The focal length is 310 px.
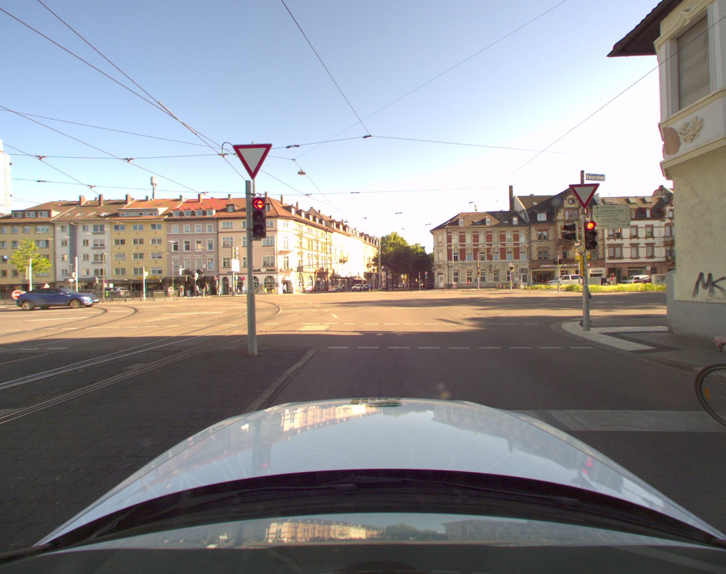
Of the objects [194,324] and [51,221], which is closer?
[194,324]

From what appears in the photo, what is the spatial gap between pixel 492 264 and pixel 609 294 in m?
32.4

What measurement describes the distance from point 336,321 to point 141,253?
63.6m

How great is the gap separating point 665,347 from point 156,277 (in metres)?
69.9

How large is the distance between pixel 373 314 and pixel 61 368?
9772mm

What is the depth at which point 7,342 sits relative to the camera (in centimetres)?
876

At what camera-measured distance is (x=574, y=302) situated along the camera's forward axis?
59.9ft

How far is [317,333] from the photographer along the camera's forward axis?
883cm

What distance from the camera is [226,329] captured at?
33.2ft

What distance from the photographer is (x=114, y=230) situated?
59.9m

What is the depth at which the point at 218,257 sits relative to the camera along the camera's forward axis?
58.9 metres

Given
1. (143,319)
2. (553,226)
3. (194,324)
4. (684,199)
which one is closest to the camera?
(684,199)

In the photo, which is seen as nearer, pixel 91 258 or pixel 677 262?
pixel 677 262

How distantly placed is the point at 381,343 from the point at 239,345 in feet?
10.9

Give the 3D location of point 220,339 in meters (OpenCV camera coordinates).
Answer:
(-3.70, 1.34, 8.28)

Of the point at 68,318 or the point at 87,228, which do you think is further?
the point at 87,228

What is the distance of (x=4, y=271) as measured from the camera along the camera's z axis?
211ft

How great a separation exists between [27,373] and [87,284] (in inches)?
2874

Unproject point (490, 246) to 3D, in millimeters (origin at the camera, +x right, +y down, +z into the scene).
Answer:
(23605, -7491, 56531)

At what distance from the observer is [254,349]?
6.45 meters

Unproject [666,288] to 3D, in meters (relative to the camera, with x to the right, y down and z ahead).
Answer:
(7.58, 0.03, 7.52)

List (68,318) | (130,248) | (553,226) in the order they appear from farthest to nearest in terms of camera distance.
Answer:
(130,248) → (553,226) → (68,318)

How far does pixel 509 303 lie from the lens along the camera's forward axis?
714 inches
